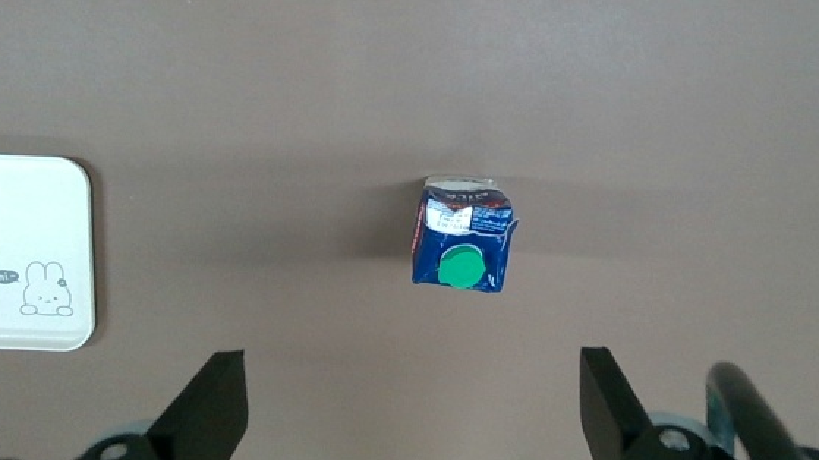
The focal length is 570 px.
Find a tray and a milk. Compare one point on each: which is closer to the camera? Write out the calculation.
Tray: pixel (30, 252), depth ≈ 62.7 cm
Milk: pixel (463, 235), depth ≈ 41.2 cm
Depths: 41.2 < 62.7
Answer: milk
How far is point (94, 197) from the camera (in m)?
0.622
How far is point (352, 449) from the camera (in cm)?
65.4
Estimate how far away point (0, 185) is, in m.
0.618
